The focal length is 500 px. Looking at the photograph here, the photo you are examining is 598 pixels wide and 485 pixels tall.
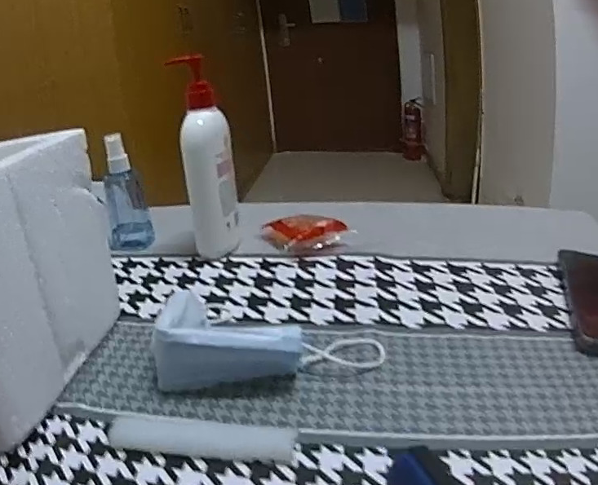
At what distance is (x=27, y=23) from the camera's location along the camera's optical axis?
1373 millimetres

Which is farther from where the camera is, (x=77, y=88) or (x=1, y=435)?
(x=77, y=88)

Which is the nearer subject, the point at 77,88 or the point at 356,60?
the point at 77,88

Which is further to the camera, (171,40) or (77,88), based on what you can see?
(171,40)

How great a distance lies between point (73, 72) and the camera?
144.1 centimetres

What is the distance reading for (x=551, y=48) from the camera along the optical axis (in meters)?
1.200

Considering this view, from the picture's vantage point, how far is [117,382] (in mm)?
317

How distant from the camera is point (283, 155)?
4.000 meters

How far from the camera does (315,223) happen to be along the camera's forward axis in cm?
49.9

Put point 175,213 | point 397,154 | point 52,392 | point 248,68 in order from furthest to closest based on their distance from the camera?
point 397,154 > point 248,68 > point 175,213 > point 52,392

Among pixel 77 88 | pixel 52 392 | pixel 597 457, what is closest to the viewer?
pixel 597 457

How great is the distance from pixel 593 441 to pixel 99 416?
316 millimetres

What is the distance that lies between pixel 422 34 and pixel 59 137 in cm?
360.2

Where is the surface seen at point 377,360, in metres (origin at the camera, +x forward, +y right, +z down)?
(0.334, 0.055, 0.079)

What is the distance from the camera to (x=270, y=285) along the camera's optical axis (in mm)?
443

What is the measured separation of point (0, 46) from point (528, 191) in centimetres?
181.9

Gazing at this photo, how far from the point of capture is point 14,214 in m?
0.255

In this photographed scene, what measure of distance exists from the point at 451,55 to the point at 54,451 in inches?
111.60

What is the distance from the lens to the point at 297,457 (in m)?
0.257

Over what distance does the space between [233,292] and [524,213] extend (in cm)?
39.0

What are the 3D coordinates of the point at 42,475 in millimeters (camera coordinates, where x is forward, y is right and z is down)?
(234, -142, 133)

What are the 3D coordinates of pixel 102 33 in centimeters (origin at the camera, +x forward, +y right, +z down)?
(138.4, -57.3, -67.3)

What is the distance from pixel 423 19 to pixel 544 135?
2.314 m
